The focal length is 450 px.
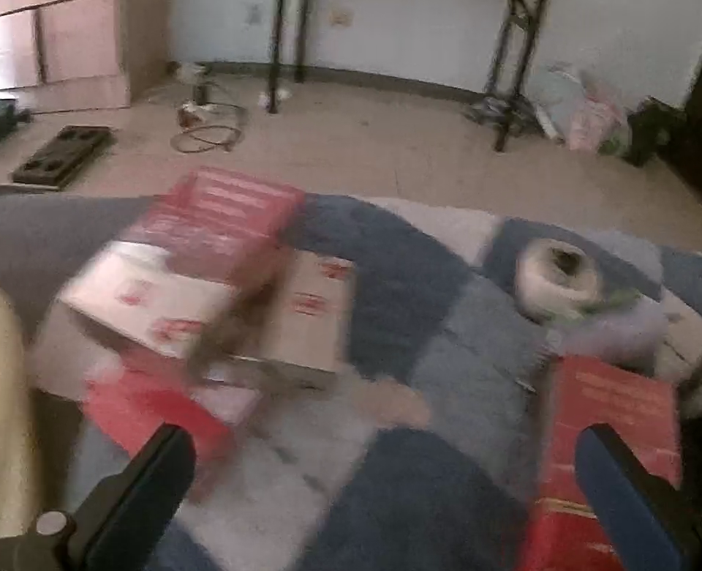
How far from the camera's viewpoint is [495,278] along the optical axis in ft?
0.865

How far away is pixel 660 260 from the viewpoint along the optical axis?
0.287m

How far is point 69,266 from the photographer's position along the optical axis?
0.783 ft

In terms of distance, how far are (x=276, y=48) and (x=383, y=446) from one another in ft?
5.238

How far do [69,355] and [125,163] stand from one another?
4.141 ft

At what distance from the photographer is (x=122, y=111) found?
1.524 meters

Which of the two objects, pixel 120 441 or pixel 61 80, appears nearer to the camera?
pixel 120 441

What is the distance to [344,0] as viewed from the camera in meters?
1.680

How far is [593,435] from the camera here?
0.294 feet

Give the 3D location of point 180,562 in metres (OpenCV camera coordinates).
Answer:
(-0.069, 0.108, 0.145)

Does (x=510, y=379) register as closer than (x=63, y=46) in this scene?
Yes

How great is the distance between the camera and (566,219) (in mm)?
1360

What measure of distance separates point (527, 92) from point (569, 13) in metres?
0.447

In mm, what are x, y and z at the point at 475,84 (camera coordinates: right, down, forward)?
(569, -944, 1906)

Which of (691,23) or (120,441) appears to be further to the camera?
(691,23)

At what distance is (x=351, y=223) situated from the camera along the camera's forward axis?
27.5 cm

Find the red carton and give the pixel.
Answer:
(567, 492)

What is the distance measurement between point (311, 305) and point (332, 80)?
198.5 centimetres
